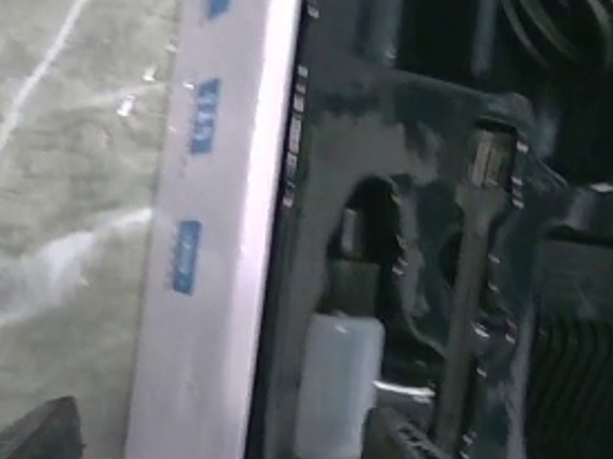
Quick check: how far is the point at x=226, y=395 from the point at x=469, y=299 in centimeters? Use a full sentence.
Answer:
A straight line from the point at x=226, y=395 to the point at x=469, y=299 would be 6.3 cm long.
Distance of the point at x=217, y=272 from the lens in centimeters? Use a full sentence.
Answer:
From the lens, the point at x=217, y=272 is about 17.0 cm away.
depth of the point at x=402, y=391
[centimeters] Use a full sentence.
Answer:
The range from the camera to the point at x=402, y=391 is 18.8 cm.
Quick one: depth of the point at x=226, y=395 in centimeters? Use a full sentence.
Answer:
By my estimate, the point at x=226, y=395 is 16.3 cm from the camera.
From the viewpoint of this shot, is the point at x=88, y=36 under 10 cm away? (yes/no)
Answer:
no
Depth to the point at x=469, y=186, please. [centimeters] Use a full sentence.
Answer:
The z-distance from the camera to the point at x=469, y=186 is 19.6 cm.
